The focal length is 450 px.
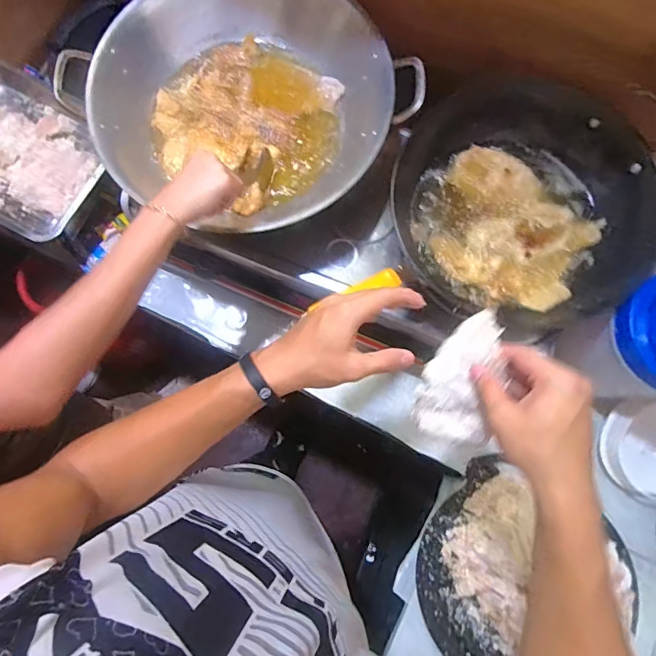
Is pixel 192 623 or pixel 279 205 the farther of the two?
pixel 279 205

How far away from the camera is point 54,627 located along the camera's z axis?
0.184 m

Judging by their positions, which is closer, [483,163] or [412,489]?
[483,163]

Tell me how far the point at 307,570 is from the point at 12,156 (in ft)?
2.553

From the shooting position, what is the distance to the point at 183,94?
699 mm

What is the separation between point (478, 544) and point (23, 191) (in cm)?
93.6

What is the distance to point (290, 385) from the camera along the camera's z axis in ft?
1.286

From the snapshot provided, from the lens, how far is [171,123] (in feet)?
2.261

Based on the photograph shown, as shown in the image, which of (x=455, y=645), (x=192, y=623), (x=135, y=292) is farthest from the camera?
(x=455, y=645)

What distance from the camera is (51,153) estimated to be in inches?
28.21

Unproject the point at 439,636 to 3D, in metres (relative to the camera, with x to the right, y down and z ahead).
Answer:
(0.168, 0.482, 0.706)

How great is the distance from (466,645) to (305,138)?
0.827 metres

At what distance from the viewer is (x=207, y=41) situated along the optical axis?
72.1 centimetres

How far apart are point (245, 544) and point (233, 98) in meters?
0.655

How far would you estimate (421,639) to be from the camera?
0.706m

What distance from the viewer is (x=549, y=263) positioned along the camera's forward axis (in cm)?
69.4

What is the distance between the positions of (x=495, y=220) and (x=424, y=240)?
112mm

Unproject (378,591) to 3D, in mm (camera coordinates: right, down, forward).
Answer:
(102, 568, 964)

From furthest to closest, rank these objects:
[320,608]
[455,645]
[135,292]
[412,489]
[412,489], [455,645], [135,292], [320,608]

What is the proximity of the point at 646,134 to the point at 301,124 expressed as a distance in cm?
47.5

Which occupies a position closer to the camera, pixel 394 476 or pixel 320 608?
pixel 320 608

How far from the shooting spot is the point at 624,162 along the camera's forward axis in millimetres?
678

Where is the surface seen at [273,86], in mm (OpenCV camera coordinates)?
(-92, -386, 714)
